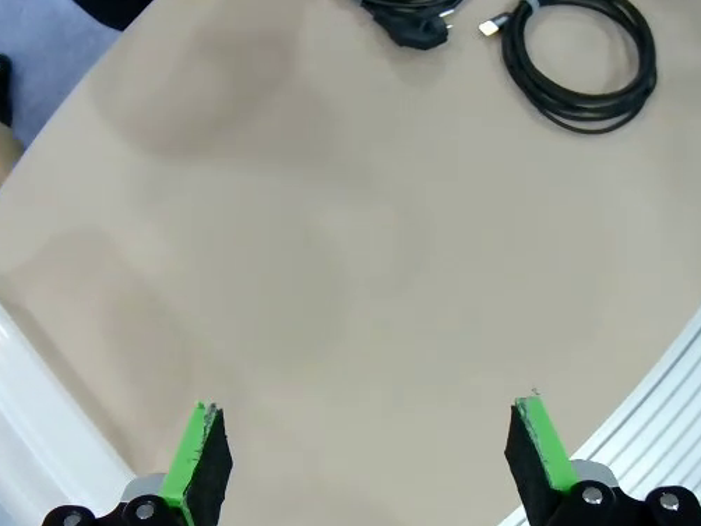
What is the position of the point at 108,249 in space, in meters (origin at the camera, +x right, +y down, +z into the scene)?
(-0.229, -0.015, 0.441)

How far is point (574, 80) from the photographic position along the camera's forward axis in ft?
1.353

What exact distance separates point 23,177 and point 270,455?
37.8 cm

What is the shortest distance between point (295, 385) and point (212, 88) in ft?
0.912

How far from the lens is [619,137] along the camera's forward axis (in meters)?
0.409

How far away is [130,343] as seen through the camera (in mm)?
439

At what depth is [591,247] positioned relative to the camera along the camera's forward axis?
0.412 meters

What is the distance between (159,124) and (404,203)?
23.7 cm

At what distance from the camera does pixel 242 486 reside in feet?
1.416

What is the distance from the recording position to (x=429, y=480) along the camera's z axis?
0.421m

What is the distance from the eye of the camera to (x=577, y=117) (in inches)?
15.89

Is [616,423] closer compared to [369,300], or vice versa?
[369,300]

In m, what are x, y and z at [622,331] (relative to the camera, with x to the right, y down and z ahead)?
(0.246, 0.061, 0.409)

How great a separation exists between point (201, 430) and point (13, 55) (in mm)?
1903

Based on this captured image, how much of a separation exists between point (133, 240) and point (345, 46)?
26.1 cm

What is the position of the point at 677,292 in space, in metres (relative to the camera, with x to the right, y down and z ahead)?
(0.307, 0.025, 0.405)

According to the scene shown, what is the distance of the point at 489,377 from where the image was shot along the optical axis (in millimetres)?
417

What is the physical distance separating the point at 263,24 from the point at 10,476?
21.79 inches

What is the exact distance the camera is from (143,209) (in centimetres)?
43.8

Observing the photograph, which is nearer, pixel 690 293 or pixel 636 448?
pixel 690 293

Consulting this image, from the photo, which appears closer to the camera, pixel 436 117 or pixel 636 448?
pixel 436 117
